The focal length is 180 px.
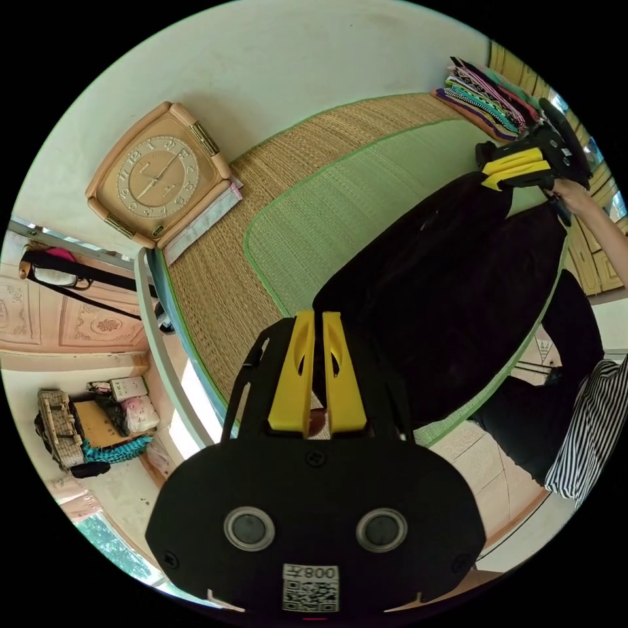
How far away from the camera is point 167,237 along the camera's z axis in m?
0.503

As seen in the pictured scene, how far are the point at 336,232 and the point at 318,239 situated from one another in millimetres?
49

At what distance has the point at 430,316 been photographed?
0.362 m

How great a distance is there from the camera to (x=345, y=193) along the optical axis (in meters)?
0.441

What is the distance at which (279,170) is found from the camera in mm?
483

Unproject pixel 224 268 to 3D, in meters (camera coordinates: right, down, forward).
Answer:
(-0.275, -0.154, 0.491)

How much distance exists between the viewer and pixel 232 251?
1.606 feet

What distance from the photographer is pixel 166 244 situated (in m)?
0.522

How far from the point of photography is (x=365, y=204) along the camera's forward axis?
16.93 inches

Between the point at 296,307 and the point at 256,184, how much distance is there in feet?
1.466

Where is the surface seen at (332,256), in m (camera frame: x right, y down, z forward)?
(0.036, -0.158, 0.438)

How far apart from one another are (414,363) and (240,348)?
1.419ft

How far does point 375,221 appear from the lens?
0.423 meters

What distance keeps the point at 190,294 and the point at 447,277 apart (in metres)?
0.727

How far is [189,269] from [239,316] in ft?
0.913

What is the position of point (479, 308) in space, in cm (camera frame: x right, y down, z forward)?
(38.7, -2.9, 33.7)

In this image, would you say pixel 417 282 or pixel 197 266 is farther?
pixel 197 266

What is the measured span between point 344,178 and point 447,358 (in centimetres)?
55.5

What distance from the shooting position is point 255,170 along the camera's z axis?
1.642 ft

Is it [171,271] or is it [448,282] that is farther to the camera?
[171,271]
